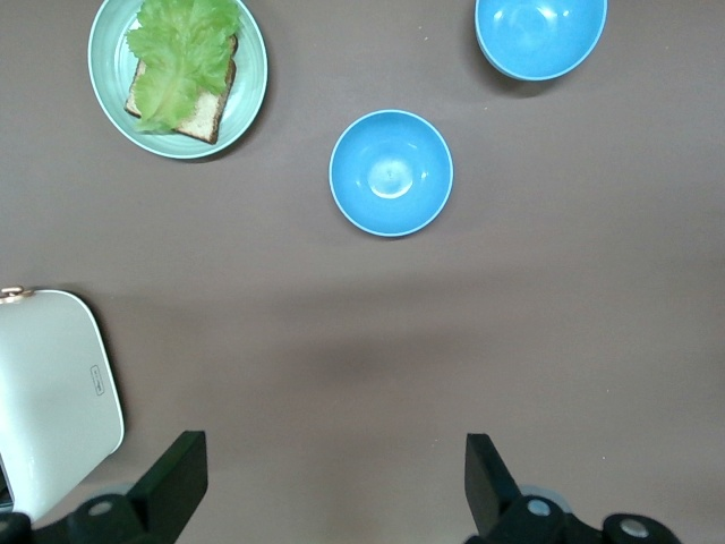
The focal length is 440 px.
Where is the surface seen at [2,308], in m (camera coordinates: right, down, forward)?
(-0.382, 0.034, 0.458)

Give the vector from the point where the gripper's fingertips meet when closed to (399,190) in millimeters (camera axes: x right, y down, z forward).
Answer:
(49, -162, 348)

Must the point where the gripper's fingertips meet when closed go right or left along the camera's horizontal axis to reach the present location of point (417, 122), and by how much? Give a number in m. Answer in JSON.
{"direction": "right", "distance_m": 0.065}

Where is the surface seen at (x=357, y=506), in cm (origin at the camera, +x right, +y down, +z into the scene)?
(-1.2, 31.6, 60.3)

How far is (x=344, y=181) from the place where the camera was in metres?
0.497

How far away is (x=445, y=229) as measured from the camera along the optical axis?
532 millimetres

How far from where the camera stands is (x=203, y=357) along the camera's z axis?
0.567 meters

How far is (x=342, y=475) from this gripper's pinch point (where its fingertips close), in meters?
0.479

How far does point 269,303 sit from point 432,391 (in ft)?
0.783

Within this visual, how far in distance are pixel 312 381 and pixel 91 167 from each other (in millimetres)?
377

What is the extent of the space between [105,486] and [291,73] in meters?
0.603

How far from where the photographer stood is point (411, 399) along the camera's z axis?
1.880 ft

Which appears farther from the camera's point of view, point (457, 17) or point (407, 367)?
point (407, 367)

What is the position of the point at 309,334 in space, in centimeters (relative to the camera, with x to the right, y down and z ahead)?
(-7.1, 7.4, 55.9)

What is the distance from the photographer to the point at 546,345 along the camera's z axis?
0.557 metres

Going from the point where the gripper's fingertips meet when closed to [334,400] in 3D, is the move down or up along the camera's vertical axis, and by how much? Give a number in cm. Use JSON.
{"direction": "down", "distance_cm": 10.0}

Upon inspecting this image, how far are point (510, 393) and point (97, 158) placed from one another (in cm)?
59.0

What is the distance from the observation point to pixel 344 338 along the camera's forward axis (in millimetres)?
559

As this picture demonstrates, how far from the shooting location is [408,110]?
50.8 cm

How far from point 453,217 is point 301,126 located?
209 millimetres

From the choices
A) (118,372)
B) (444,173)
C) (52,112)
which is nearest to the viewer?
(444,173)

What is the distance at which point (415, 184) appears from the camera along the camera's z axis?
1.668 ft

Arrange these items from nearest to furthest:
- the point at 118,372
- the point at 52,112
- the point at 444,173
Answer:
the point at 444,173
the point at 52,112
the point at 118,372

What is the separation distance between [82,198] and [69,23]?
19.6 cm

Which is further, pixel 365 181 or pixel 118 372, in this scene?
pixel 118 372

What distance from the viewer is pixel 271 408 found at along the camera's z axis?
579mm

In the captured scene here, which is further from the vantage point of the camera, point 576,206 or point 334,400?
point 334,400
